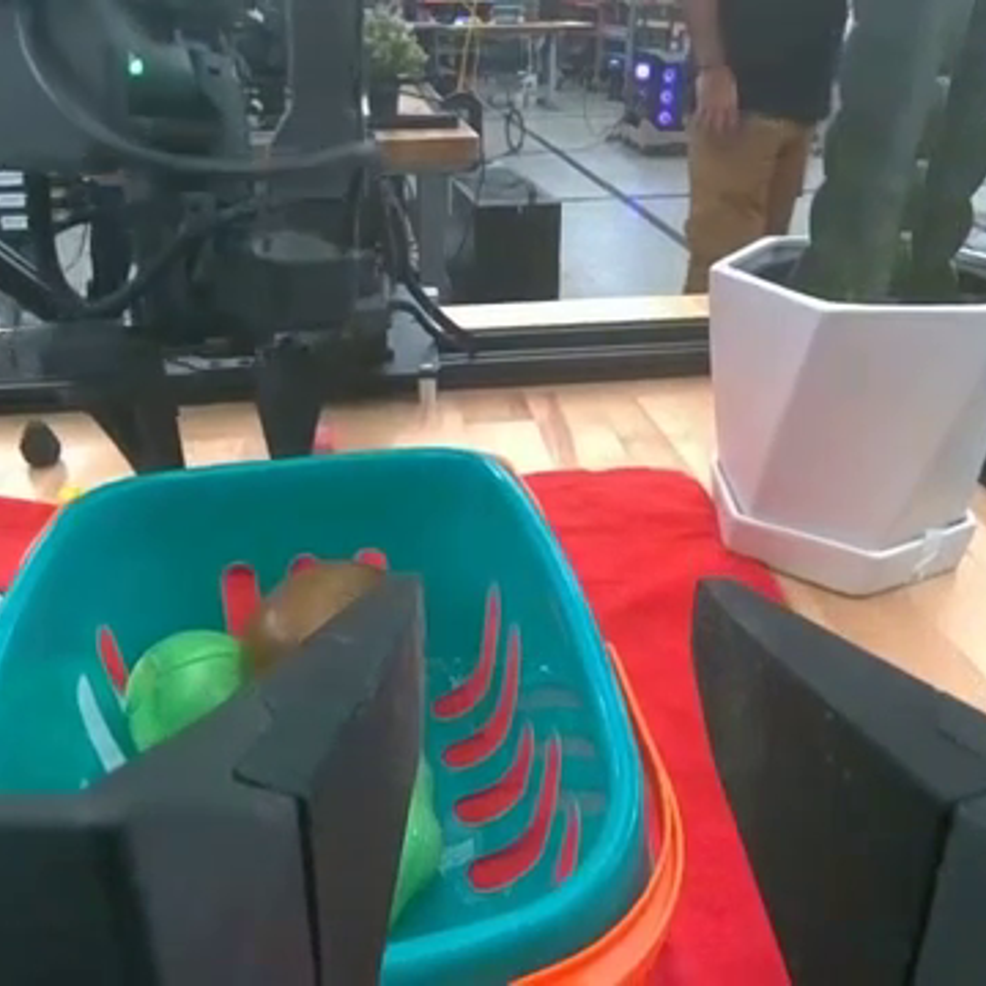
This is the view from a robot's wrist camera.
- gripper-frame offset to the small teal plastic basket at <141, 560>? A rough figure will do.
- 14 cm to the left; 9 cm down; 21 cm forward
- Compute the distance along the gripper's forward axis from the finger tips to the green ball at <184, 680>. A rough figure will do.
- 17 cm
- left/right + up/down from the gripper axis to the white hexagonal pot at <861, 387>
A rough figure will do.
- 15 cm to the right; 4 cm down
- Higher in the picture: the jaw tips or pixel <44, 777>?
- the jaw tips
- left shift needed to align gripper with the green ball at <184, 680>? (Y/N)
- Y
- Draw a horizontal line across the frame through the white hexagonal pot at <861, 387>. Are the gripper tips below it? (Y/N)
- Y
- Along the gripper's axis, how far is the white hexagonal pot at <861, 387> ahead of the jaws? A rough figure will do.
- 27 cm
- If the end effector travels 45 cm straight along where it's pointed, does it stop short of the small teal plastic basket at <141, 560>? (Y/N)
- N
